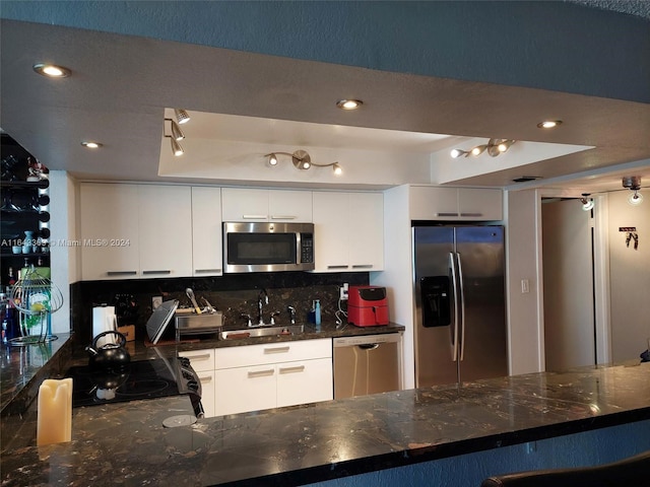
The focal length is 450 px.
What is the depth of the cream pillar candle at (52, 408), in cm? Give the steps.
Edges: (55, 379), (54, 444)
True size: about 19.9 cm
Size in the image = sqrt((55 - 54)^2 + (444 - 379)^2) = 65 px
Depth = focal length * true size / size in the image = 450 * 19.9 / 65 = 137.8 cm
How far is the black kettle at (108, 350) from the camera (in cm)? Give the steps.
Edges: (86, 350), (127, 350)
True size: about 24.2 cm
Size in the image = 127 - 86 = 41 px
Depth = focal length * true size / size in the image = 450 * 24.2 / 41 = 265.6 cm
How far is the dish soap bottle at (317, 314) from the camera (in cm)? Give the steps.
Edges: (316, 299), (319, 330)
True size: about 28.5 cm
Size in the image = sqrt((319 - 316)^2 + (330 - 299)^2) = 31 px
Depth = focal length * true size / size in the image = 450 * 28.5 / 31 = 413.7 cm
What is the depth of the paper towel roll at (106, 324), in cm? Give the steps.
Edges: (103, 306), (104, 345)
True size: about 26.3 cm
Size in the image = sqrt((104 - 103)^2 + (345 - 306)^2) = 39 px
Depth = focal length * true size / size in the image = 450 * 26.3 / 39 = 303.5 cm
